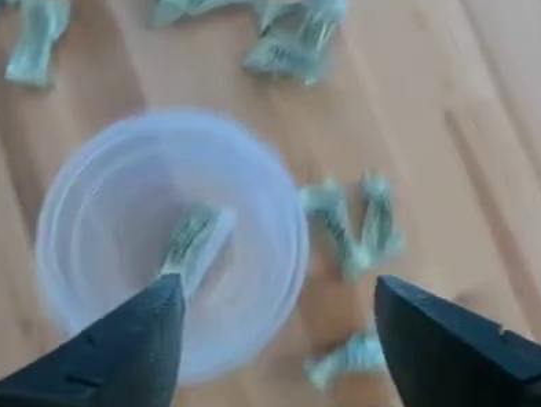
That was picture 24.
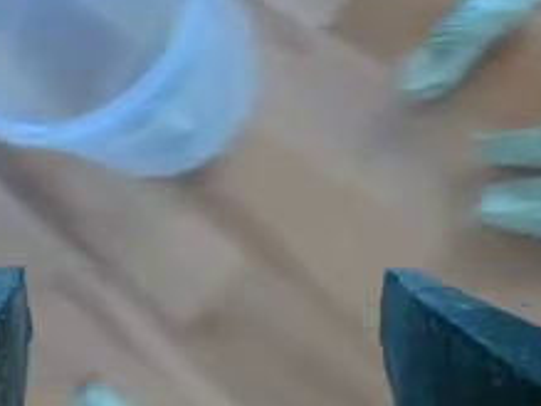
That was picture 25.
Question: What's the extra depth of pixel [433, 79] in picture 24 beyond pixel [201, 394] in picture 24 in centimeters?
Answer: Approx. 5.4 centimeters

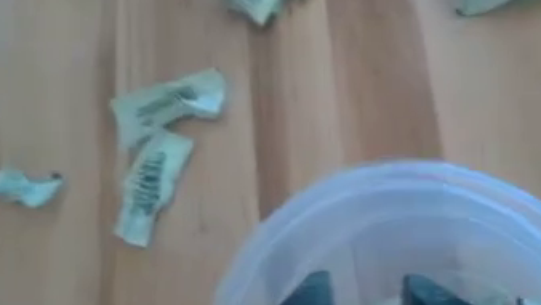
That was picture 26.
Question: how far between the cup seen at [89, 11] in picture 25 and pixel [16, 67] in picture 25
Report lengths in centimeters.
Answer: Approx. 4.8 centimeters

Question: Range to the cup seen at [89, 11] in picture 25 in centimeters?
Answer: Approx. 32.9 centimeters

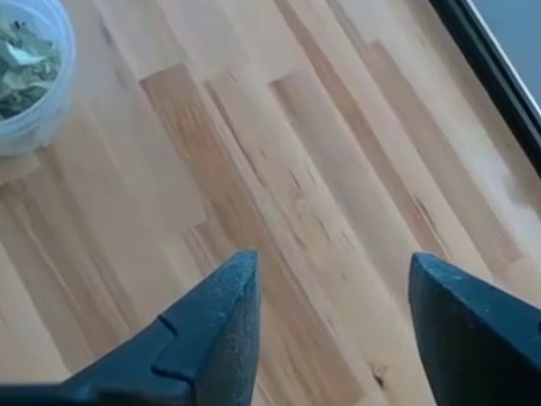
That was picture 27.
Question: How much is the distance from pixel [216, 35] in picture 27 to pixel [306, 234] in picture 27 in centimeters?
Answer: Approx. 17.7 centimeters

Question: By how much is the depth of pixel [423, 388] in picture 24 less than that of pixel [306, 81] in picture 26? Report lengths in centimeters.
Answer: 16.8 centimeters

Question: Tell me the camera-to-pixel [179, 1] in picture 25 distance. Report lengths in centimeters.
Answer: Approx. 32.9 centimeters

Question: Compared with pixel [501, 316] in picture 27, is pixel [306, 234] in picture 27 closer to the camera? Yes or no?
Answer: No

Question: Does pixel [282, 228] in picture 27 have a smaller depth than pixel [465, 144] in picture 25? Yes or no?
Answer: No

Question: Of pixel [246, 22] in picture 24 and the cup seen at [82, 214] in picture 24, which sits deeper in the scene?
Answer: Pixel [246, 22] in picture 24

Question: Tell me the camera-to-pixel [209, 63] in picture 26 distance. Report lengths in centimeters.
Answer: Approx. 28.6 centimeters

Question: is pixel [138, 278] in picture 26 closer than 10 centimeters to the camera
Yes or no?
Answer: No

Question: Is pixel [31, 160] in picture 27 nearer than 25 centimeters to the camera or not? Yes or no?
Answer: No

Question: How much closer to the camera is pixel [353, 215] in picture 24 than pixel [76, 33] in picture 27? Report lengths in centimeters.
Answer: 11.8 centimeters

